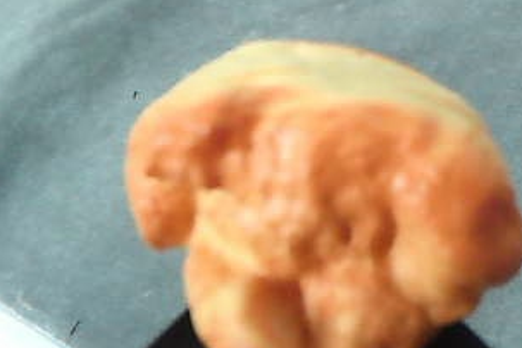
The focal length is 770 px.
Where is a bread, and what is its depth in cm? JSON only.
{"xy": [326, 228], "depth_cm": 8.1}
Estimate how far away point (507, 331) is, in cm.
33.0
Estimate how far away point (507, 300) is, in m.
0.337
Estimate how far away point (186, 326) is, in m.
0.094
